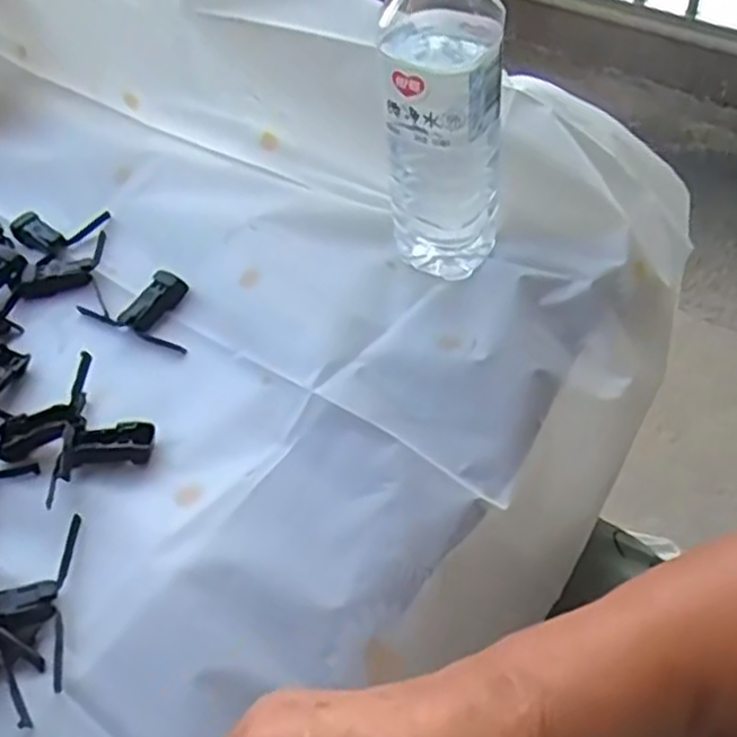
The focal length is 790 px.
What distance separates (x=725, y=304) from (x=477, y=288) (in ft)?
2.889

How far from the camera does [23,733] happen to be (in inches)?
13.43

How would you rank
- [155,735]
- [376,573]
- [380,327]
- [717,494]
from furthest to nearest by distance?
1. [717,494]
2. [380,327]
3. [376,573]
4. [155,735]

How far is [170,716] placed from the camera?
33.6cm

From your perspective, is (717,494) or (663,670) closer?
(663,670)

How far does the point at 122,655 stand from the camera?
354 mm

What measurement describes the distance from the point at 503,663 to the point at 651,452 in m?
0.806

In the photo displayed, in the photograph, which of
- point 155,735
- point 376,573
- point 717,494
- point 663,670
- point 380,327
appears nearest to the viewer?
point 663,670

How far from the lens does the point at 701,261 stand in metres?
1.279

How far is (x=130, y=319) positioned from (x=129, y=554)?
163mm

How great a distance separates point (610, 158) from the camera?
52.5cm

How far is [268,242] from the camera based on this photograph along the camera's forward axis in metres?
0.511

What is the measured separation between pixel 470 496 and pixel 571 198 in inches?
8.31

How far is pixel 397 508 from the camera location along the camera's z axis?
39.1 cm

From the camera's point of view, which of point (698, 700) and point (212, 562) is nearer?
point (698, 700)

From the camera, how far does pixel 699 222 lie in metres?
1.302

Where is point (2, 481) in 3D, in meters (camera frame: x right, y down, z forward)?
(-0.191, 0.059, 0.425)

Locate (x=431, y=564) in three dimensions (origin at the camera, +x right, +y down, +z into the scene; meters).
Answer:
(0.030, 0.093, 0.375)

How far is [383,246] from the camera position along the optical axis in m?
0.518

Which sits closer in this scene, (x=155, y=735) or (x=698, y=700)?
(x=698, y=700)

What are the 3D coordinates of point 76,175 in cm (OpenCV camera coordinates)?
(-21.9, -14.5, 59.9)

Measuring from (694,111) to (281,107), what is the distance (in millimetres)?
1333

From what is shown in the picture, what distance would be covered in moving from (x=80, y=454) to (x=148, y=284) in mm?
142
